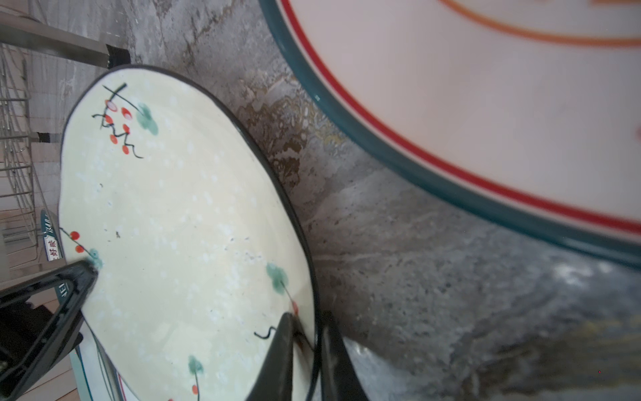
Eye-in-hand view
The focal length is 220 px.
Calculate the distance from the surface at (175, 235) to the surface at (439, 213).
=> 135 mm
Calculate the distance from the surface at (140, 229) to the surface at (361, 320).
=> 144 mm
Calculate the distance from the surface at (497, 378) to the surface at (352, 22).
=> 107 mm
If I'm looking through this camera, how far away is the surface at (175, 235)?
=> 132 mm
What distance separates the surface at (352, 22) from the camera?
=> 63 mm
